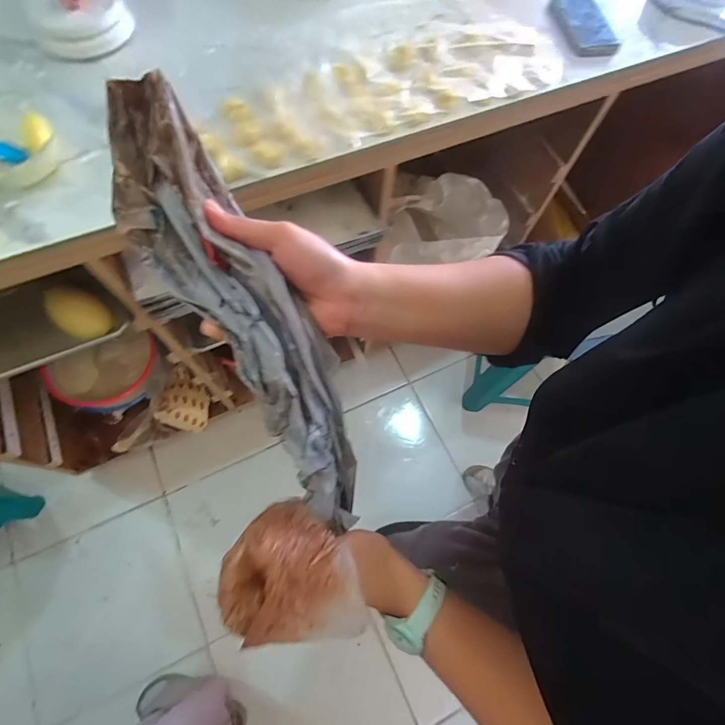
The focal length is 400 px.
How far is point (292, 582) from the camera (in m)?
0.24
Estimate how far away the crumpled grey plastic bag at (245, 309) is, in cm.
28.5
